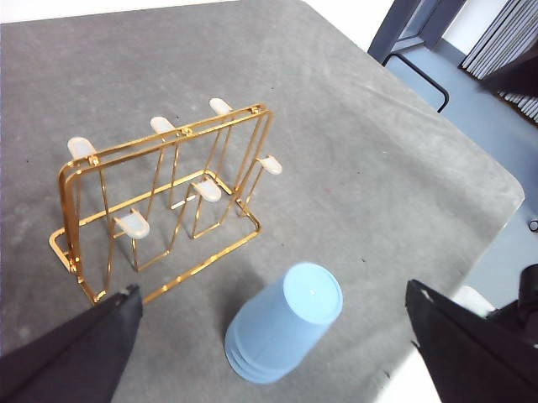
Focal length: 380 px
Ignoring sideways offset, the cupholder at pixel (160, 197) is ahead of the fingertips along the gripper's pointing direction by 389mm.
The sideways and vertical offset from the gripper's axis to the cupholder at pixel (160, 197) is 158mm to the left and 107mm down.
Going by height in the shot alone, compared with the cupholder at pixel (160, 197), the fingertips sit lower.
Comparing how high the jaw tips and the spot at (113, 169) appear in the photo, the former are lower.
